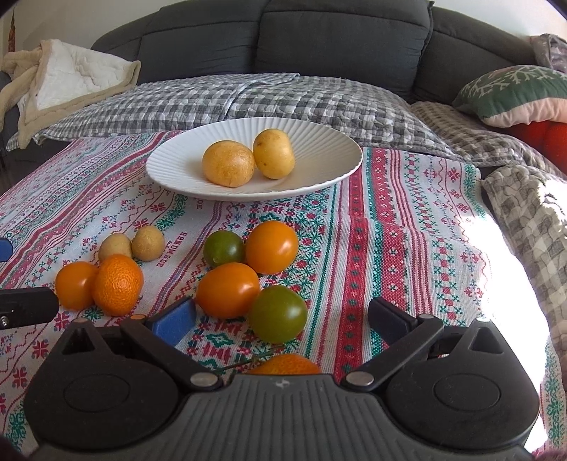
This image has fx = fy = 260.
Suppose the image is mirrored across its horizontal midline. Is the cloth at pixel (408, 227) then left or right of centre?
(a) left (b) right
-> b
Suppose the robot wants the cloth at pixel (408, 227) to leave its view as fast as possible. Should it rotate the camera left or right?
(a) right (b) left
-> b
